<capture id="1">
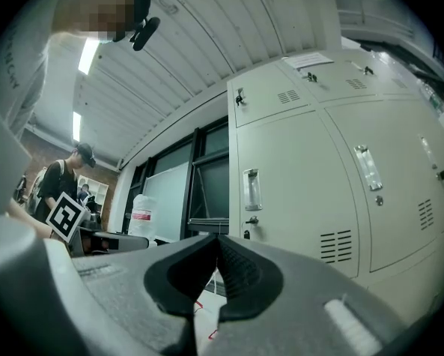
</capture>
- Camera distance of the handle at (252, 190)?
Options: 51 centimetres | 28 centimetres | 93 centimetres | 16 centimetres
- 28 centimetres
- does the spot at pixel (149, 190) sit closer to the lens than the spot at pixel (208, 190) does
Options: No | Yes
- No
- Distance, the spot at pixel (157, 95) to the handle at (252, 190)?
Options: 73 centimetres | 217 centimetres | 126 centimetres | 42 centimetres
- 217 centimetres
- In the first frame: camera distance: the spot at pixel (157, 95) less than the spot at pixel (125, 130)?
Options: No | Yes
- Yes
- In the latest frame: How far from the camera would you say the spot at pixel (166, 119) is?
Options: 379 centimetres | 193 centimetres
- 193 centimetres
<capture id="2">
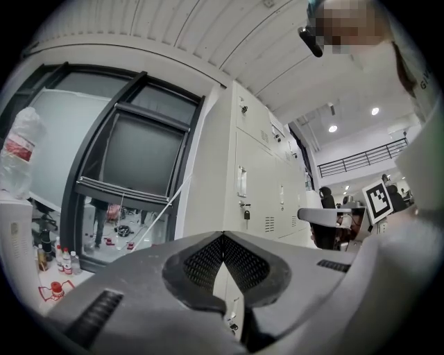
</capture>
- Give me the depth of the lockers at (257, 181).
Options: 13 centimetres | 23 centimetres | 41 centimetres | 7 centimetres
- 41 centimetres
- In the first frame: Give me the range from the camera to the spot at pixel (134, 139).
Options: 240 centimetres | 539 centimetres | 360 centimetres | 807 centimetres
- 240 centimetres
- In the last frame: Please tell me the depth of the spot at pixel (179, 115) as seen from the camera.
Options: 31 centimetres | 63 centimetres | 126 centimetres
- 126 centimetres
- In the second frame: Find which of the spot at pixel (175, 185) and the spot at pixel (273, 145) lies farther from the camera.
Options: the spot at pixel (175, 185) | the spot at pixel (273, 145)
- the spot at pixel (175, 185)
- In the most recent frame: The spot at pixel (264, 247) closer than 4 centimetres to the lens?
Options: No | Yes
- No
